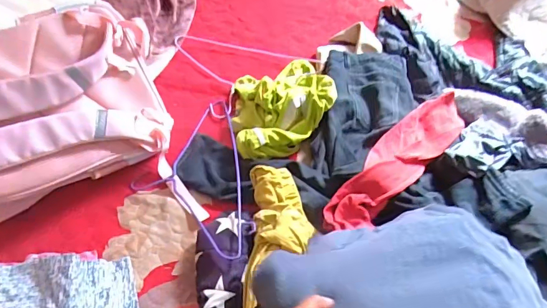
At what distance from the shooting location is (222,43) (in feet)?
3.62

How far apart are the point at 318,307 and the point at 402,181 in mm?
431

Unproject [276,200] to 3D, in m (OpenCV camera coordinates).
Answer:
(0.005, 0.086, 0.757)

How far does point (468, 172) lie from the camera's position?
32.67 inches

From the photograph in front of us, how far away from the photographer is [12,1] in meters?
0.82

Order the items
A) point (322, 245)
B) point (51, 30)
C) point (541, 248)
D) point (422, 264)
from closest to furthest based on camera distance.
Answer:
point (422, 264), point (322, 245), point (541, 248), point (51, 30)

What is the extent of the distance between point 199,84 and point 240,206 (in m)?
0.38

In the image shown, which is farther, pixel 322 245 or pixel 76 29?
pixel 76 29

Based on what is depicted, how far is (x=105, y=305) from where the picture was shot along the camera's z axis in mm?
685

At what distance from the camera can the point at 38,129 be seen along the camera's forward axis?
71.5 cm

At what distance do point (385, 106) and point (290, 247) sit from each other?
1.314ft

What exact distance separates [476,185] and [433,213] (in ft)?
0.92

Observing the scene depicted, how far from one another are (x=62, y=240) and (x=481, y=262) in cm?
71.8

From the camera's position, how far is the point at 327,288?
45.5cm

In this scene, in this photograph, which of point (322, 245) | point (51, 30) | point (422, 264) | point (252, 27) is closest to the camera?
point (422, 264)

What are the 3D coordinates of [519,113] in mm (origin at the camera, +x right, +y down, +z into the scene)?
(544, -90, 908)

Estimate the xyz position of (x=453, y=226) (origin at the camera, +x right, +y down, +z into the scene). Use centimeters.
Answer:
(24.8, 9.9, 56.4)

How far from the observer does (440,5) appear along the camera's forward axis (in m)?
1.23

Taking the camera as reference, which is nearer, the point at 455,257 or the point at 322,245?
the point at 455,257

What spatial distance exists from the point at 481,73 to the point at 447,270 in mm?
647

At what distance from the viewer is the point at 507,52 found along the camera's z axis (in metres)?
1.09

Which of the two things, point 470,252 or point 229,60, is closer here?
point 470,252

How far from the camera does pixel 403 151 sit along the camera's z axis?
863 mm
